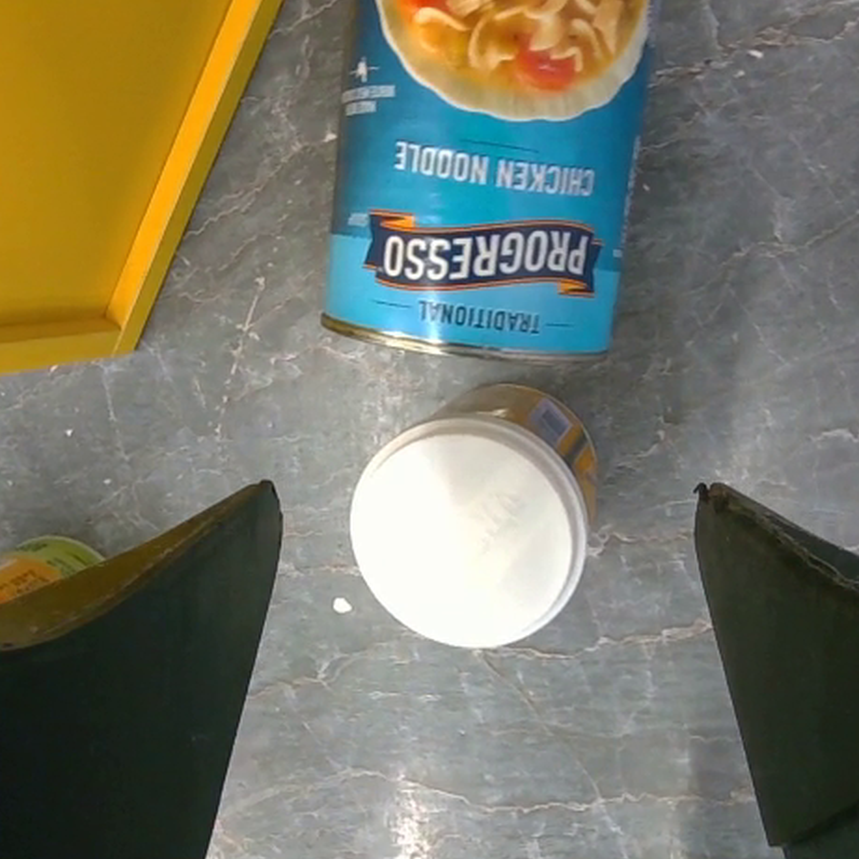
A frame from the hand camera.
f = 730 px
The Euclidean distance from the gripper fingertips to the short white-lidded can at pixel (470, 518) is 1.8 in.
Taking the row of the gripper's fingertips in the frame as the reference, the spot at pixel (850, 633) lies below it.
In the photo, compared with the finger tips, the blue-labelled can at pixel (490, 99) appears higher.
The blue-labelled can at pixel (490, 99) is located 3.7 in from the end effector's fingertips.
